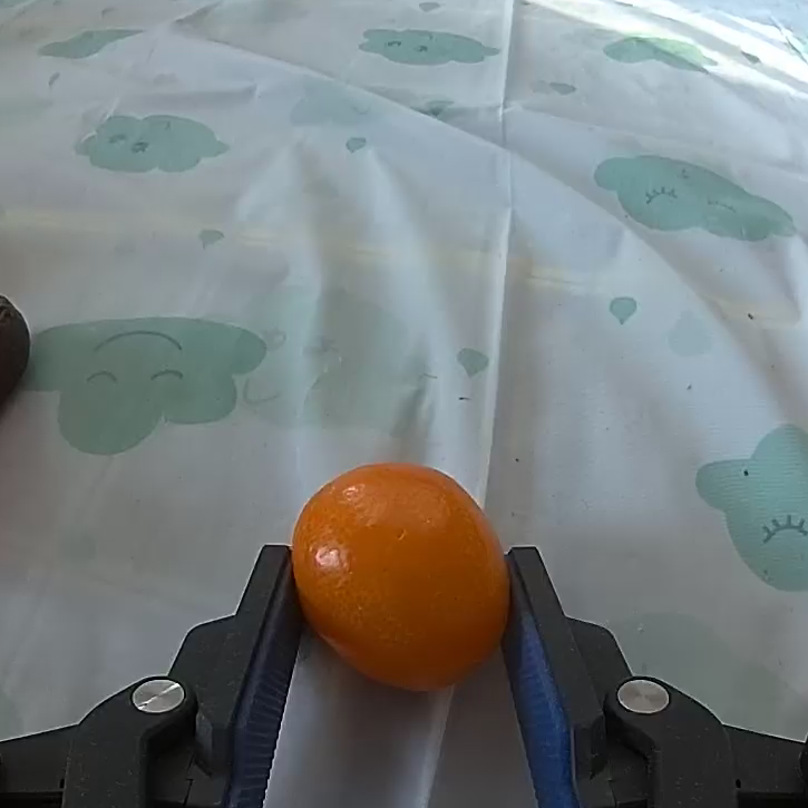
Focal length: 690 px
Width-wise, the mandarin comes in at 3 cm.
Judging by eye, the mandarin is 10 cm from the camera.
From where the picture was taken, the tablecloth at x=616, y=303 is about 18 cm away.
